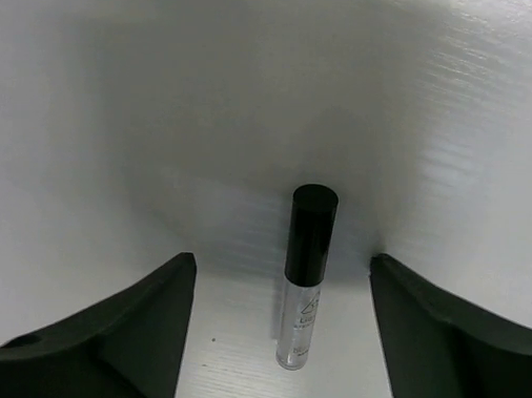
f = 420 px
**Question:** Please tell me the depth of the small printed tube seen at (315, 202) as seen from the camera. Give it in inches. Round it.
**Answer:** The small printed tube seen at (315, 202) sits about 5 in away.

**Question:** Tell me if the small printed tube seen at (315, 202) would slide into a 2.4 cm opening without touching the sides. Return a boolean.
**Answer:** true

